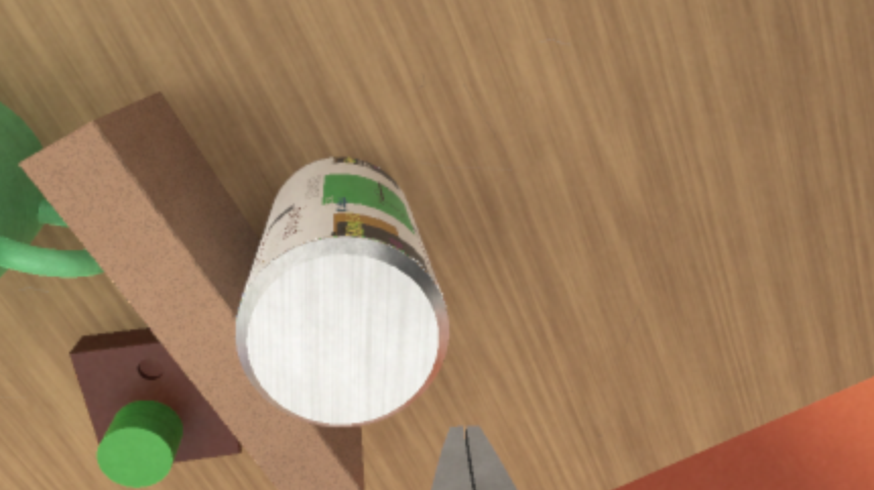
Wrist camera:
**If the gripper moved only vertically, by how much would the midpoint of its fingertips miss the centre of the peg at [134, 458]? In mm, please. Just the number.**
162

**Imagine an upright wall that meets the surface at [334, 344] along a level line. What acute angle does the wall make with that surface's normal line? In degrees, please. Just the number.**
0

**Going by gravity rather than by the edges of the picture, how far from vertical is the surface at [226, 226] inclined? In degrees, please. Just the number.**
0

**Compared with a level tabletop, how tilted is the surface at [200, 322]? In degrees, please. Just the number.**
0

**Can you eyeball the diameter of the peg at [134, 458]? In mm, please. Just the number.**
33

